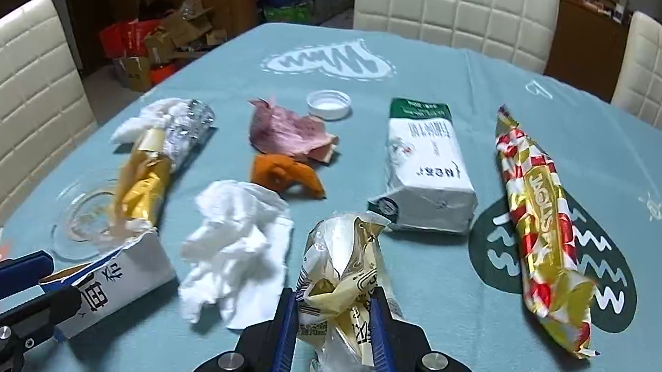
(1) What is the Euclidean distance between the bottle cap @ <330, 105> and the orange peel @ <287, 175> (centimetres)? Tell me briefly.
Solution: Looks like 11.2 cm.
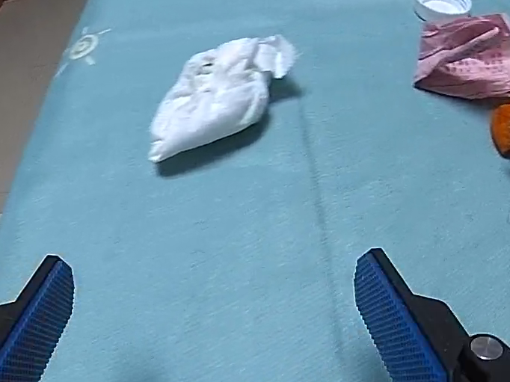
(2) What is the Euclidean distance between the peel @ <505, 130> and the tissue @ <220, 96> (centimetres)? Tell me briefly.
Solution: Looks like 13.6 cm.
